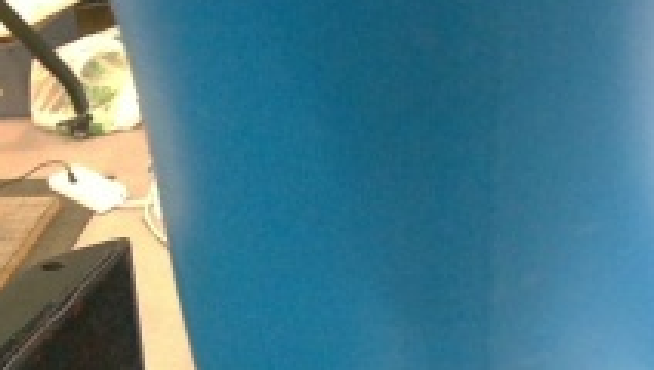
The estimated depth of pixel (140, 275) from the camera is 1545 mm.
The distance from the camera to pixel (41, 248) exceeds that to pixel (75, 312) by 1630 mm.
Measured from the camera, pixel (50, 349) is 72 mm away.
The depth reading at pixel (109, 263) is 87 mm.
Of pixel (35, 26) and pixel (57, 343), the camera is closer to pixel (57, 343).
